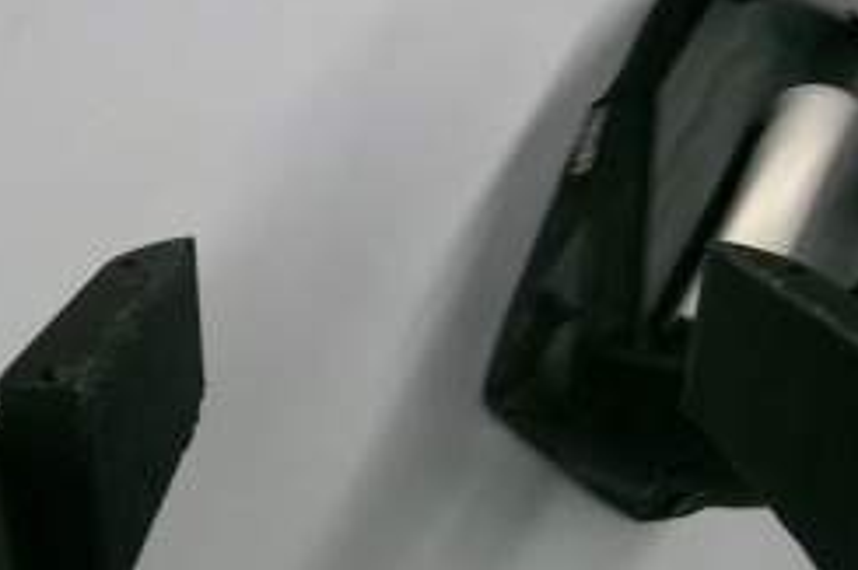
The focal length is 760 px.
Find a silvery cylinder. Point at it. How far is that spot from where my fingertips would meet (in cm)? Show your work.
Where the fingertips would meet: pixel (446, 288), depth ≈ 11.4 cm
Silvery cylinder: pixel (793, 169), depth ≈ 22.7 cm
Ahead = object depth - fingertip depth = 22.7 - 11.4 = 11.3 cm
Right of the fingertips ≈ 11.4 cm
Down from the fingertips ≈ -2.8 cm
Total distance = √(ahead² + right² + down²) = √(11.3² + 11.4² + (-2.8)²) = 16.3 cm
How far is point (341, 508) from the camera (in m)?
0.199
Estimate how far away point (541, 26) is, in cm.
27.2
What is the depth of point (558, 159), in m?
0.247
